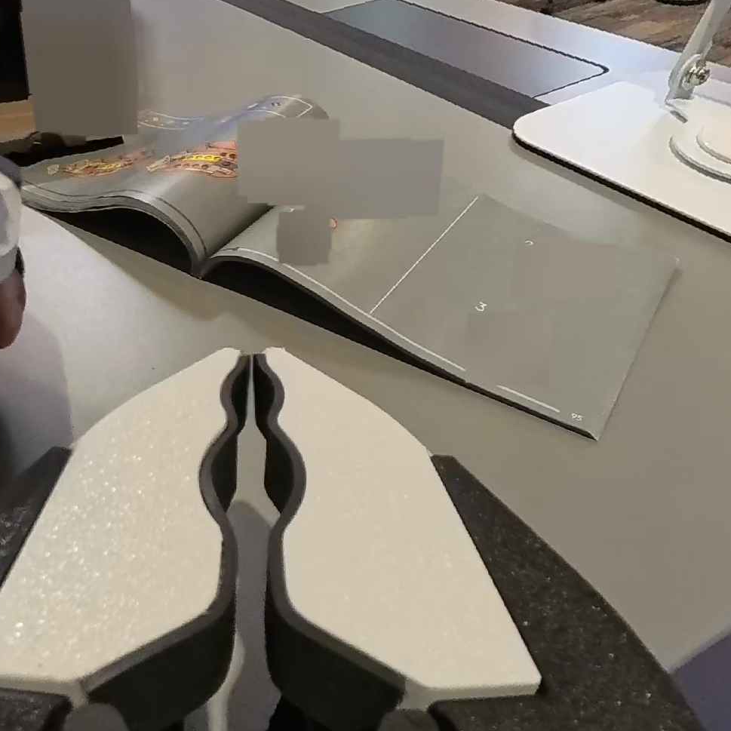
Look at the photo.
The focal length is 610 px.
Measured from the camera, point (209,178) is 297 mm away.
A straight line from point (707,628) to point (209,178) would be 264 mm long.
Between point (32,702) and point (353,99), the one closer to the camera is point (32,702).
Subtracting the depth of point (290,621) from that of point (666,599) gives 126 mm.
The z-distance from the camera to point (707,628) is 190 mm.
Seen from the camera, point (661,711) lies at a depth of 68 mm.
